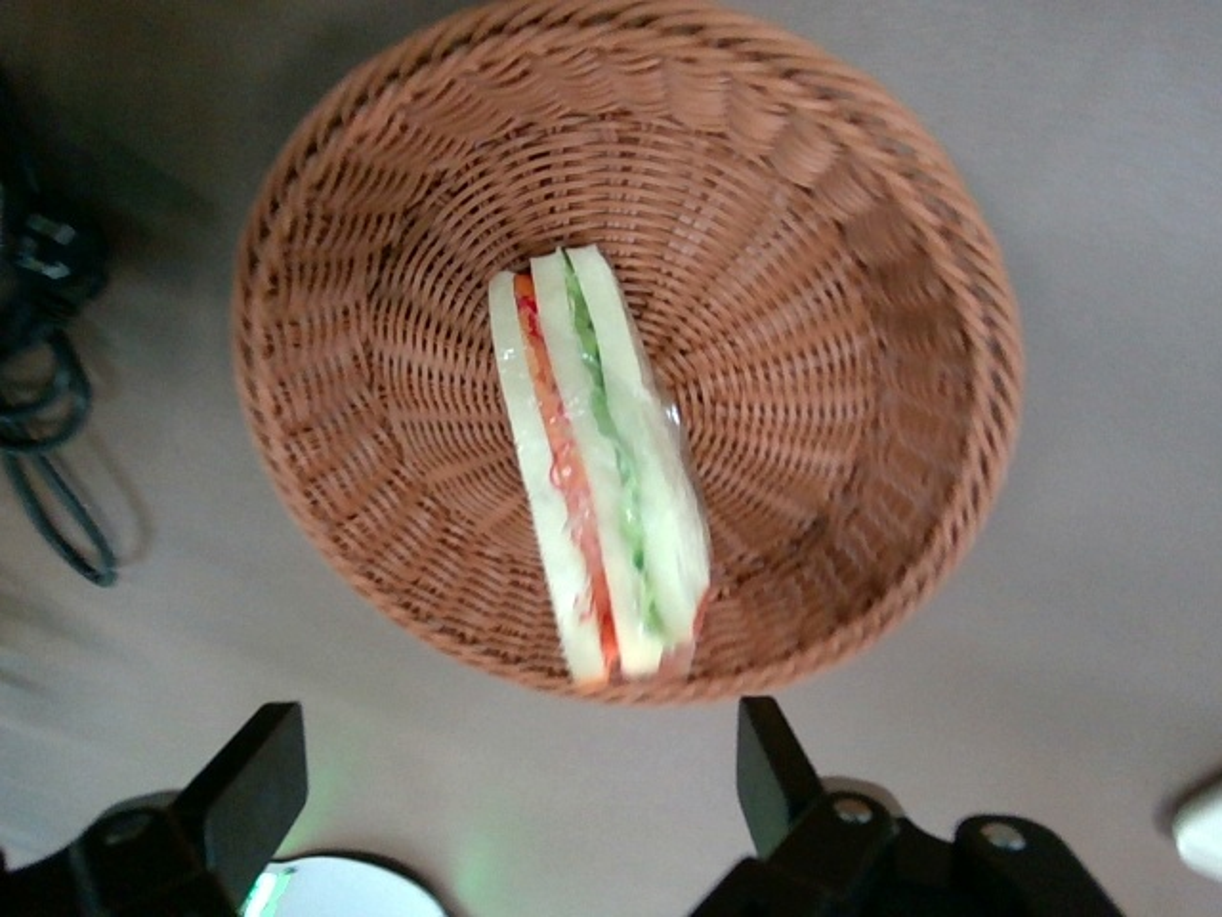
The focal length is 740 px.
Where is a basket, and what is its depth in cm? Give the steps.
Location: (860, 304)
Edges: (237, 352), (1020, 352)
Size in the image = 1020 - 237 = 783 px
Real size ≈ 28.3 cm
Distance from the camera = focal length × real size / size in the image = 740 × 28.3 / 783 = 26.7 cm
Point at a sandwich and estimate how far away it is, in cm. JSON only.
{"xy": [596, 484], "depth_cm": 24.5}
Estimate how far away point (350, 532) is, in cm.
33.4
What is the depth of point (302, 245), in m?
0.265
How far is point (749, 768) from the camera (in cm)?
13.7
